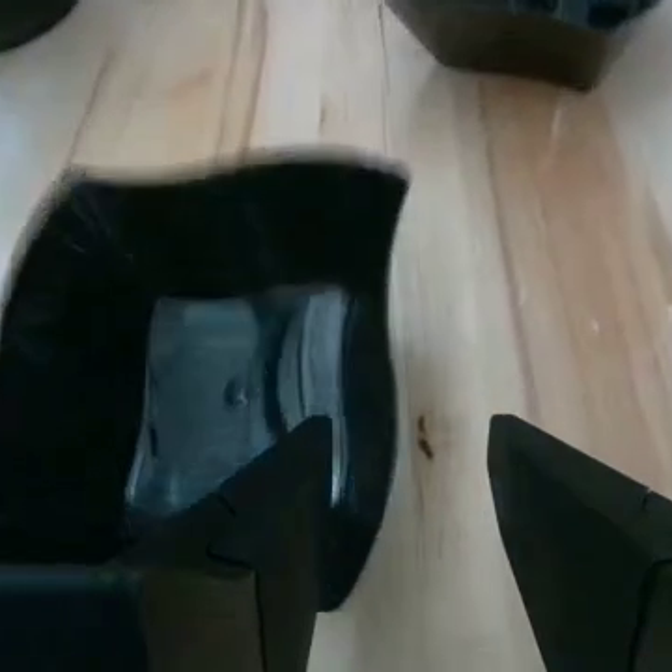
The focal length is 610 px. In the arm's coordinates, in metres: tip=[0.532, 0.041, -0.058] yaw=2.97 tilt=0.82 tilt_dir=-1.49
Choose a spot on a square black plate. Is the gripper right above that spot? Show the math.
Square black plate: pixel (196, 374)
Spot straight below the gripper: (433, 474)
Error right in the picture ≈ -0.052 m
Error up in the picture ≈ 0.024 m
Picture right, in the arm's axes = (cos(yaw), sin(yaw)) = (cos(2.97), sin(2.97)) = (-0.985, 0.171)
Picture up, in the arm's axes = (-sin(yaw), cos(yaw)) = (-0.171, -0.985)
Move = error right × picture right + error up × picture up = -0.052 × (-0.985, 0.171) + 0.024 × (-0.171, -0.985) = (0.047, -0.033) m
Target = tip + move = (0.532, 0.041) + (0.047, -0.033) = (0.579, 0.008) m
Length of the move = √(0.047² + (-0.033)²) = 0.057 m
Lined up (within 0.02 m)? 0.057 ≥ 0.02, so no
